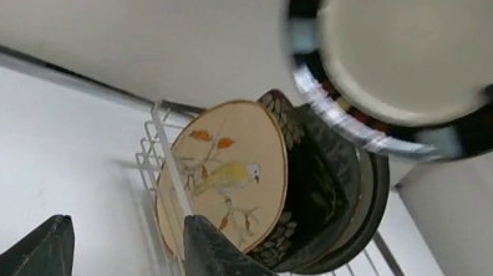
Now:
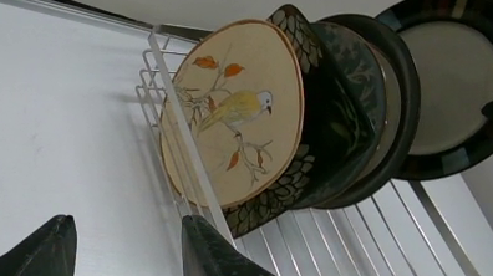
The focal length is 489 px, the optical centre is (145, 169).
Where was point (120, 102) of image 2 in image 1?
[120, 167]
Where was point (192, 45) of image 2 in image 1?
[189, 119]
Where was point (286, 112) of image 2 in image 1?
[272, 182]
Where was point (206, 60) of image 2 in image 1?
[201, 133]
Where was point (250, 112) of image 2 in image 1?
[240, 180]
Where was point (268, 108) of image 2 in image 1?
[255, 178]
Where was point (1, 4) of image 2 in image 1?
[19, 73]
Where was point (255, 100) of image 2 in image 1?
[245, 170]
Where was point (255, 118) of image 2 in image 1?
[244, 186]
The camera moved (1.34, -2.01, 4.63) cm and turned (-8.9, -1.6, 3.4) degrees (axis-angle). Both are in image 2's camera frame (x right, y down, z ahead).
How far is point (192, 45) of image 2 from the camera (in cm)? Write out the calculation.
Same point in image 1: (189, 119)
Lens distortion: small
Corrected for the turn = (189, 119) rotated by (8.9, 1.6, -3.4) degrees = (199, 37)
Disparity in y = 37 - 45 = -8 px, too small to triangulate
Depth by eye ≈ 73.8 cm
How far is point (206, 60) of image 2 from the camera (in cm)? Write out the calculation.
Same point in image 1: (201, 133)
Lens distortion: small
Corrected for the turn = (201, 133) rotated by (8.9, 1.6, -3.4) degrees = (212, 51)
Disparity in y = 51 - 60 = -9 px, too small to triangulate
Depth by eye ≈ 54.5 cm
